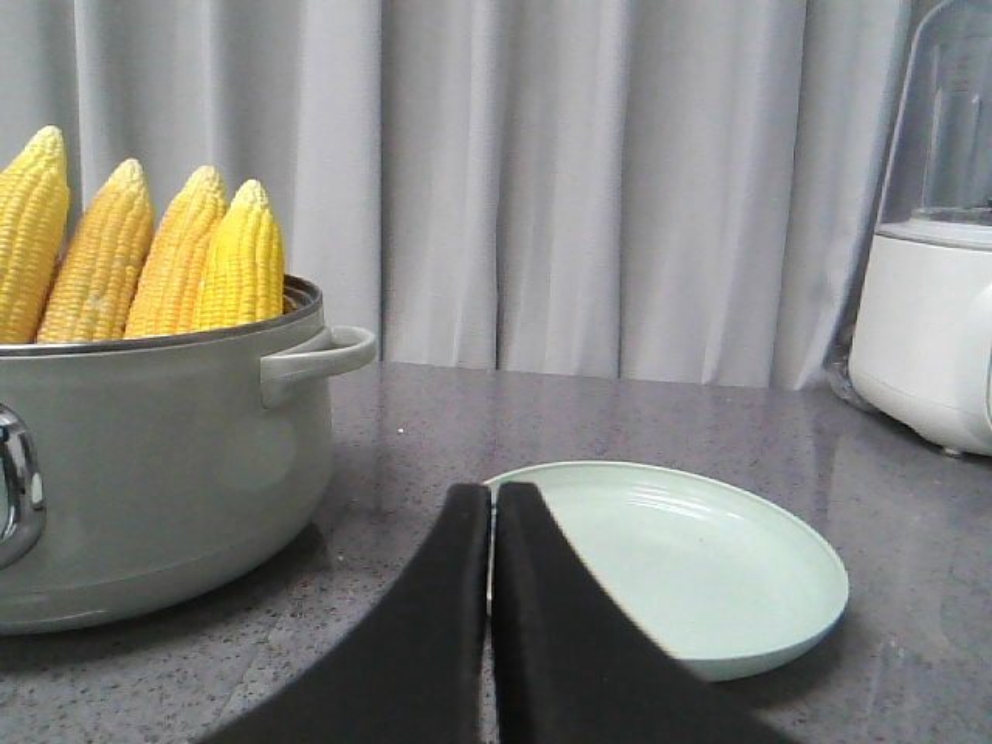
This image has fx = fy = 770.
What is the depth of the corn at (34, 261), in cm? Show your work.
Physical span ≈ 11.7 cm
Opposite edges: (34, 135), (34, 334)
Span in pixels = 334 - 135 = 199 px
Distance from the camera = focal length * physical span / span in pixels = 770 * 11.7 / 199 = 45.3 cm
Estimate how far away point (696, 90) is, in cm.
74.4
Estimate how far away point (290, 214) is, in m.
0.80
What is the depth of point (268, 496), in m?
0.36
